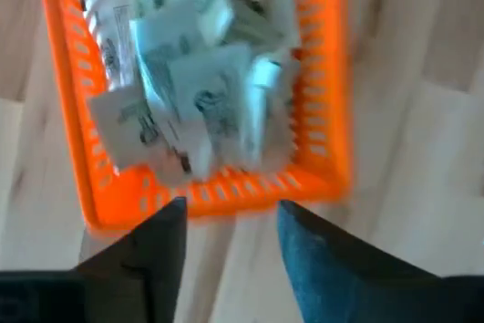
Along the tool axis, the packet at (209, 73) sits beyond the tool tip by 1.3 in.
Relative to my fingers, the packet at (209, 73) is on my left.
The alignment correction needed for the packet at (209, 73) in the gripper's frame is 0.4 in left and 1.9 in up.
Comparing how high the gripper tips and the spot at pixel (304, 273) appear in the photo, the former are higher.
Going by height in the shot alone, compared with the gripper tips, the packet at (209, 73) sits higher.
